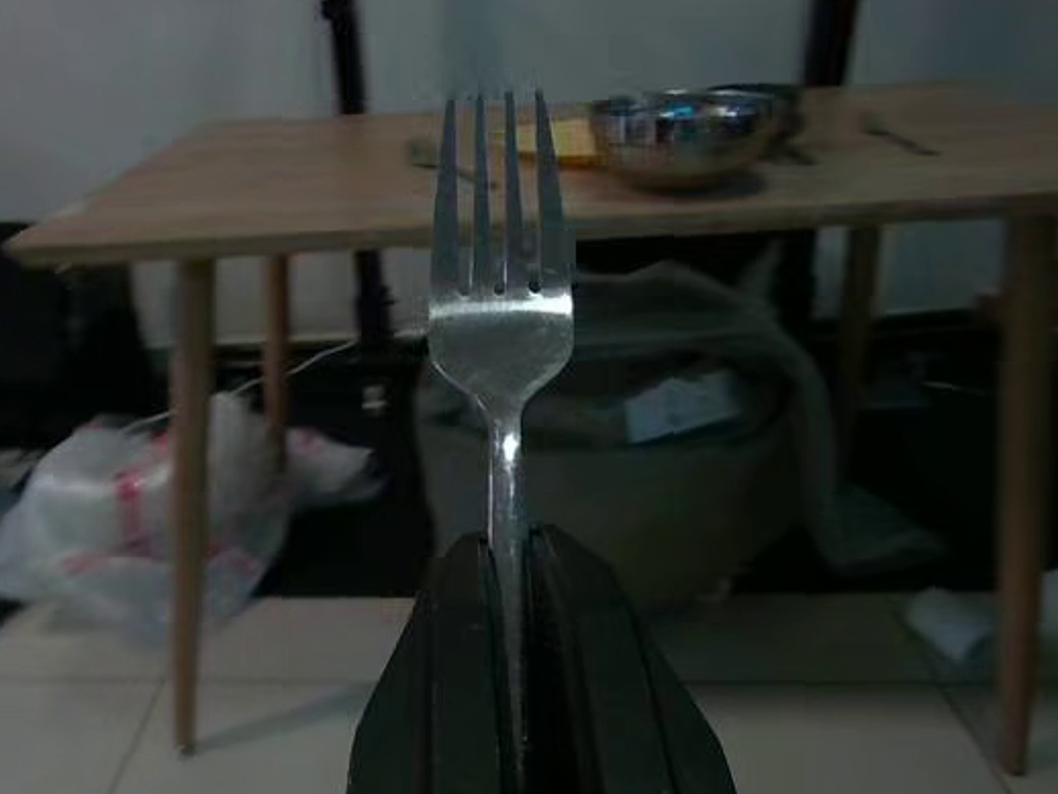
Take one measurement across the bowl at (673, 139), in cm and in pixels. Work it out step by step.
Physical size ≈ 14.2 cm
Endpoints: (595, 139), (773, 139)
Apparent size = 773 - 595 = 178 px
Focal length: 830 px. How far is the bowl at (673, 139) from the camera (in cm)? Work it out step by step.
Depth = focal length * physical size / apparent size = 830 * 14.2 / 178 = 66.2 cm
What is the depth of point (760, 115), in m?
0.648
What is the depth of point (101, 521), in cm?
119.3
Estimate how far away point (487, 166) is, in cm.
14.7
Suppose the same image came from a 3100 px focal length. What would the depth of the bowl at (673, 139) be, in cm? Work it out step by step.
Depth = focal length * physical size / apparent size = 3100 * 14.2 / 178 = 247.3 cm
